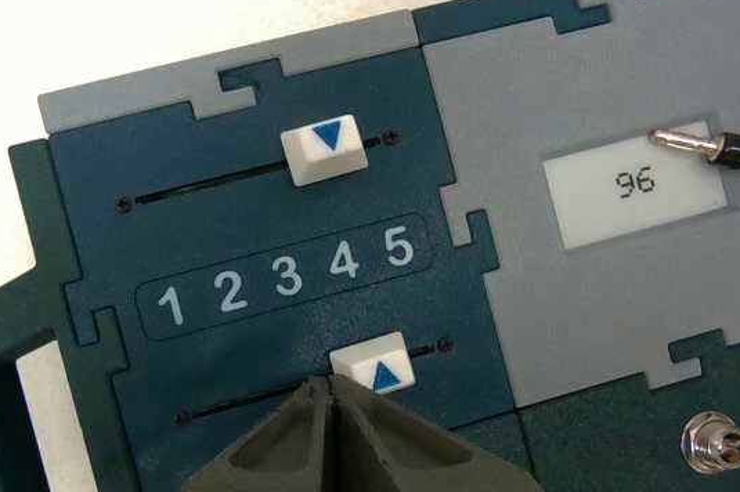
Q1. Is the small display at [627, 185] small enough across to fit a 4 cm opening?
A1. yes

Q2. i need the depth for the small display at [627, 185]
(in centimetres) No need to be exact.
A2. around 16 cm

